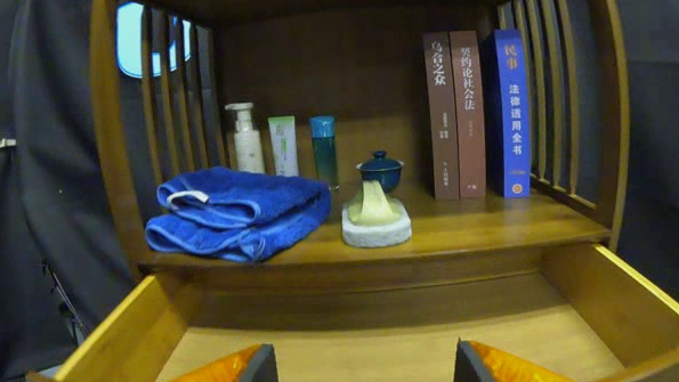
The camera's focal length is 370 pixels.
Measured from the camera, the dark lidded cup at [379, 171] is 552 millimetres away.
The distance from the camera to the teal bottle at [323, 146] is 590 millimetres.
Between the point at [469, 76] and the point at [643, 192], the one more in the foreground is the point at [469, 76].
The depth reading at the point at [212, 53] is 626 millimetres.
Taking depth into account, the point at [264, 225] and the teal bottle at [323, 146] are 240 millimetres apart.
